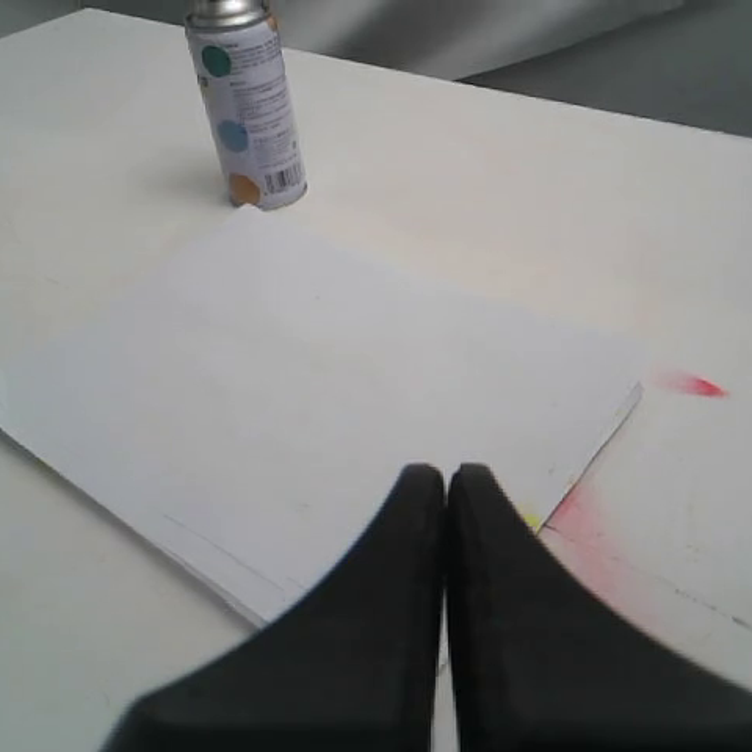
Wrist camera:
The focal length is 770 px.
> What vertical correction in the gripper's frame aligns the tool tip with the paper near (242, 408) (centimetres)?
Move 10 cm down.
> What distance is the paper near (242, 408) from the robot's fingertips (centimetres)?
Around 31 cm to the paper.
